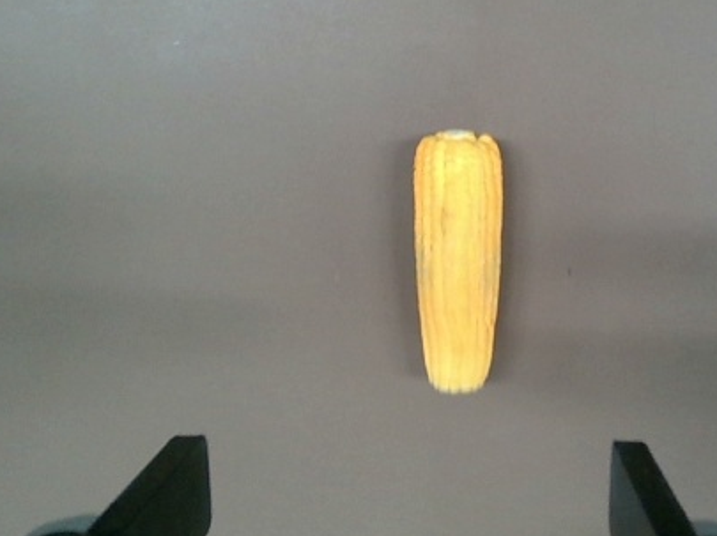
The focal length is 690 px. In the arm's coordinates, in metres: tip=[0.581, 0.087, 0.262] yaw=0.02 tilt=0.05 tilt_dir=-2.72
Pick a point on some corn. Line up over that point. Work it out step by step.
Corn: pixel (459, 174)
Going straight down, the gripper lands at: (455, 260)
Offset right in the image ≈ 0.003 m
Offset up in the image ≈ 0.049 m
Image right, in the arm's axes = (cos(yaw), sin(yaw)) = (cos(0.02), sin(0.02)) = (1.000, 0.020)
Image up, in the arm's axes = (-sin(yaw), cos(yaw)) = (-0.020, 1.000)
Move = offset right × image right + offset up × image up = 0.003 × (1.000, 0.020) + 0.049 × (-0.020, 1.000) = (0.002, 0.049) m
Target = tip + move = (0.581, 0.087) + (0.002, 0.049) = (0.583, 0.136) m
Length of the move = √(0.002² + 0.049²) = 0.049 m
Lined up already (within 0.02 m)? 0.049 ≥ 0.02, so no
